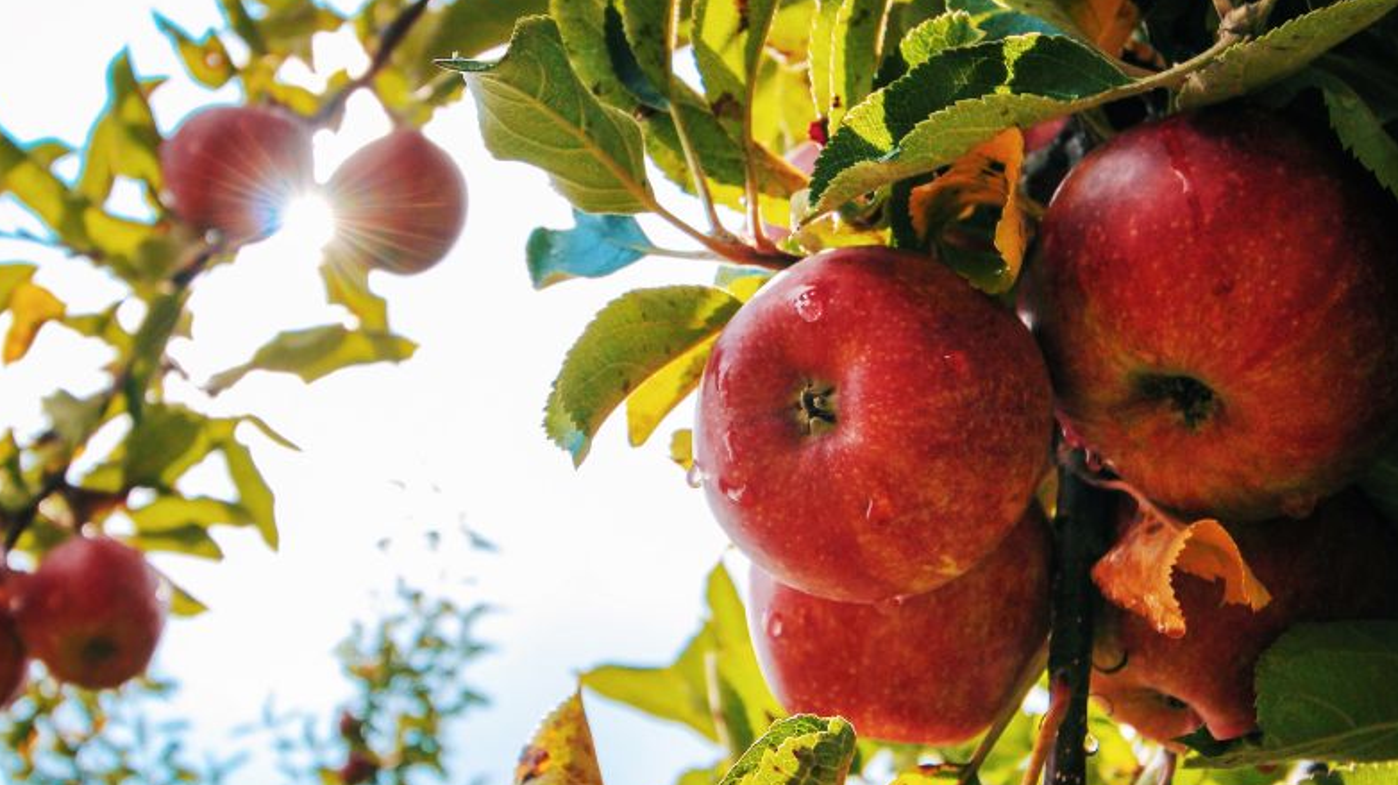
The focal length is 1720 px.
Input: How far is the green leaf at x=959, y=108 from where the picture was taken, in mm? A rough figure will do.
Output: 306 mm, roughly.
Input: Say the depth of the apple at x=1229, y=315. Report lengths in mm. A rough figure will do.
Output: 331 mm from the camera.
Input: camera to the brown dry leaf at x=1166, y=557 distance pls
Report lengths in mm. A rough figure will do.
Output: The brown dry leaf at x=1166, y=557 sits about 327 mm away.
